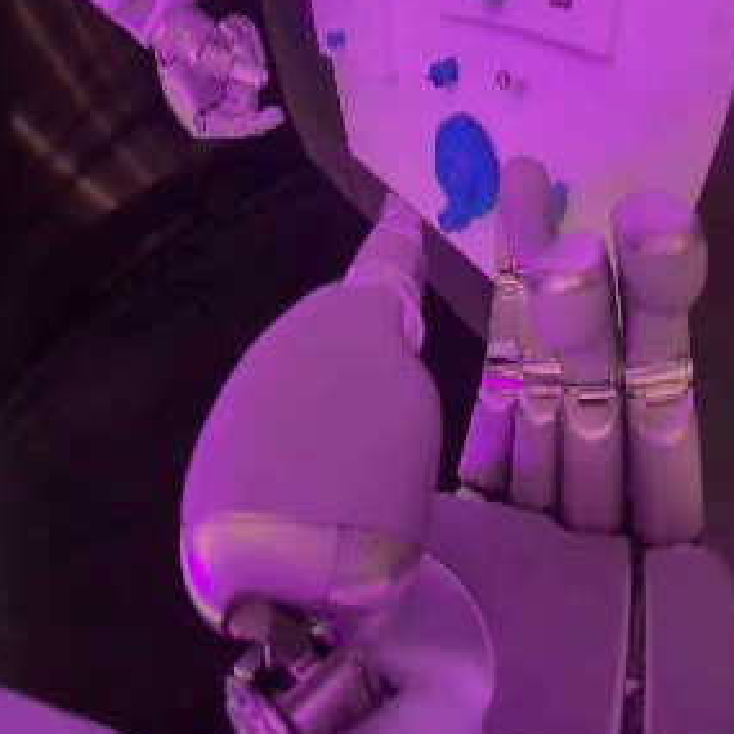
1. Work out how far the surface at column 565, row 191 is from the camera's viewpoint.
It's roughly 16.0 centimetres from the lens.
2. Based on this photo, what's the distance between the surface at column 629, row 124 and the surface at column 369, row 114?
It's about 27.7 centimetres.
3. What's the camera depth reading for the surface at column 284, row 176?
Around 130.3 centimetres.
